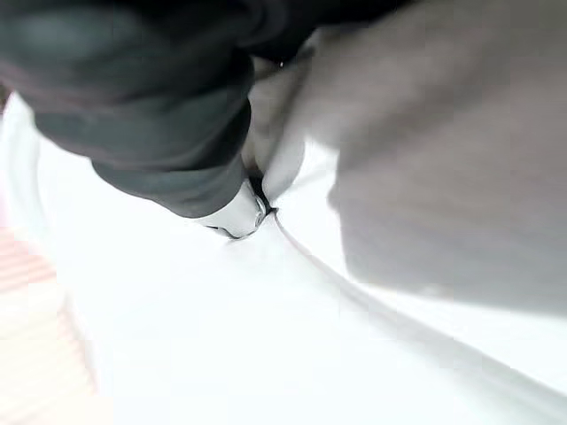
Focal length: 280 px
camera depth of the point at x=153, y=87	6.4 cm
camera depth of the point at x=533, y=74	8.9 cm
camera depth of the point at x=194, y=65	6.4 cm
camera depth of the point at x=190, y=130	7.8 cm
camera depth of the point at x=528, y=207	9.1 cm
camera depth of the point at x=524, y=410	9.0 cm
